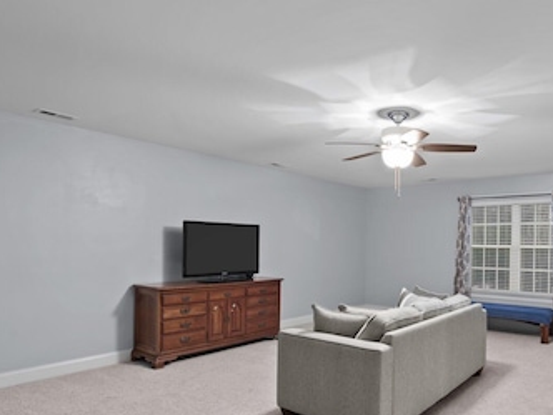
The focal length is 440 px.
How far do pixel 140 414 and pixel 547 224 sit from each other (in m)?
5.72

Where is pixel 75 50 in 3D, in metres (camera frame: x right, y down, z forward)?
(-1.09, -0.87, 2.91)

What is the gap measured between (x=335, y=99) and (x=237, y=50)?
89 cm

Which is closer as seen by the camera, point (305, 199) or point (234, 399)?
point (234, 399)

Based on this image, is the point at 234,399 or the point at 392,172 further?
the point at 392,172

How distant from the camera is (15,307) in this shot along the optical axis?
14.4 feet

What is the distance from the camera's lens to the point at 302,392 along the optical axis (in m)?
3.00

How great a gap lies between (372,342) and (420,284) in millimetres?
4805

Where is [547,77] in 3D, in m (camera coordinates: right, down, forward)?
(1.70, -0.82, 2.59)

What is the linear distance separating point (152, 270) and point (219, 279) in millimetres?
794

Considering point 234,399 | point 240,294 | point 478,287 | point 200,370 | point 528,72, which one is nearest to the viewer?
point 528,72

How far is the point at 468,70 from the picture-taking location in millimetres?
2608

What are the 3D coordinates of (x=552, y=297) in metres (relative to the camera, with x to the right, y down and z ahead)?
(3.95, 1.28, 5.64)

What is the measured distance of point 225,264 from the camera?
5.66 m

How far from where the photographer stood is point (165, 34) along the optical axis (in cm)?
257

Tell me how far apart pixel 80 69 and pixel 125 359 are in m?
3.06

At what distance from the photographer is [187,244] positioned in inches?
209

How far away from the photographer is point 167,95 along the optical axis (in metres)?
3.60

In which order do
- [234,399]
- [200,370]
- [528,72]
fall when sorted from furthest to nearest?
[200,370] > [234,399] > [528,72]

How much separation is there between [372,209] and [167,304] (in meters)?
4.44

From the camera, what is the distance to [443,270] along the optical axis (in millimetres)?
6923

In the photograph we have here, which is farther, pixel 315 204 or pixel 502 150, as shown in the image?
pixel 315 204

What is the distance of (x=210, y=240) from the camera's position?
18.2 feet
